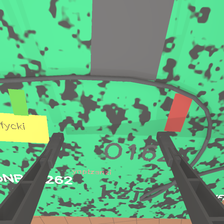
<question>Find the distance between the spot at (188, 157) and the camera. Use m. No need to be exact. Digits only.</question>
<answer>0.15</answer>
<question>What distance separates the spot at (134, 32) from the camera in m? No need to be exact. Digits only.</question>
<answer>0.10</answer>
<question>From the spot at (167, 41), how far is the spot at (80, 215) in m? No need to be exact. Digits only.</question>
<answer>0.21</answer>
